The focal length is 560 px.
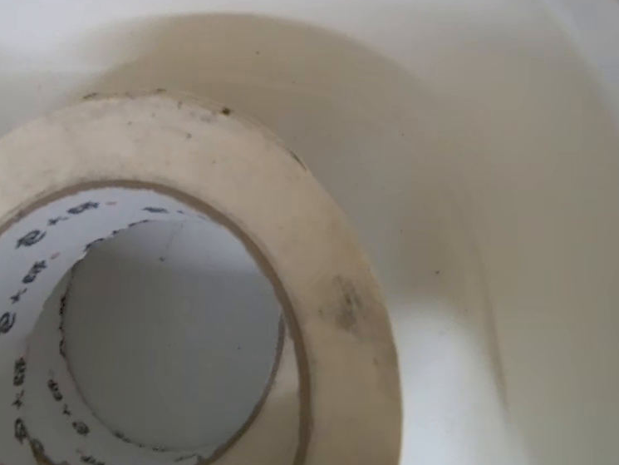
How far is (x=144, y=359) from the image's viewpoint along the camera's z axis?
0.577 ft

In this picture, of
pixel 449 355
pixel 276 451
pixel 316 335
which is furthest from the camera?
pixel 449 355

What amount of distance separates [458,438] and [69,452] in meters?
0.108

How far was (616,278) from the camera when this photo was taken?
0.305ft

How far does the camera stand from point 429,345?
16.8 centimetres

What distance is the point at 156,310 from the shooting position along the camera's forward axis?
0.584 feet

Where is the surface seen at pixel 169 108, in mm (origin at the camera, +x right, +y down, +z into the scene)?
(-28, -23, 111)

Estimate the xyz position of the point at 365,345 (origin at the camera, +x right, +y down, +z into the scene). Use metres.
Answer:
(0.010, 0.019, 0.102)

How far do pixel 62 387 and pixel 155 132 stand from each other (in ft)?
0.316

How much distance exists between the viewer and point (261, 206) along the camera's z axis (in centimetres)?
10.7

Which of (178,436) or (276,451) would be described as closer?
(276,451)

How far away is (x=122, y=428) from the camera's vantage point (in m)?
0.173

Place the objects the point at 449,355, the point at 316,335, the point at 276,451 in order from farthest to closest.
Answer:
the point at 449,355
the point at 276,451
the point at 316,335

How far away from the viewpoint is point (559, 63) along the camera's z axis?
0.095 m

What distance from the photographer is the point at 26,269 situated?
0.415ft

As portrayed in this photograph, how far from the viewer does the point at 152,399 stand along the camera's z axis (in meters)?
0.174

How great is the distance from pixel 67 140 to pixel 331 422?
73 mm

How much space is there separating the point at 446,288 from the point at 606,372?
7.0 centimetres

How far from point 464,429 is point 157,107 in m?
0.118

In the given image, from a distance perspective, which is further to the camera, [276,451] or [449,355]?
[449,355]

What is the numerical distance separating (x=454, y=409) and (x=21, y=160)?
0.424ft

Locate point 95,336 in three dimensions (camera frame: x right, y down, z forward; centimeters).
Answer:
(-7.0, 3.2, 17.8)
